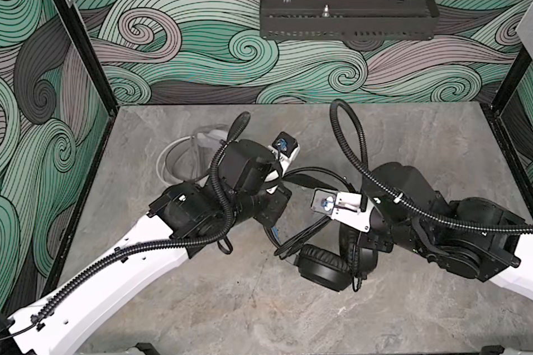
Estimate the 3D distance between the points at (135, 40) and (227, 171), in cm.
74.3
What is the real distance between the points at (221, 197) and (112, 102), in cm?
87.2
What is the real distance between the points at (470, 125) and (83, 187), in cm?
112.6
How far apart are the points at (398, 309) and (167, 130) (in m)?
0.780
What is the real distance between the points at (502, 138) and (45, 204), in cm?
126.3
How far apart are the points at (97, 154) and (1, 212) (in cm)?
39.6
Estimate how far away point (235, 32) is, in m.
1.110
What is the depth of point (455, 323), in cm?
83.6
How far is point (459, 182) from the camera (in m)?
1.074
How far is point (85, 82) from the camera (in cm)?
114.0
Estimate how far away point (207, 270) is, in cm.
91.7
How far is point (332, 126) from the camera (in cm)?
50.6
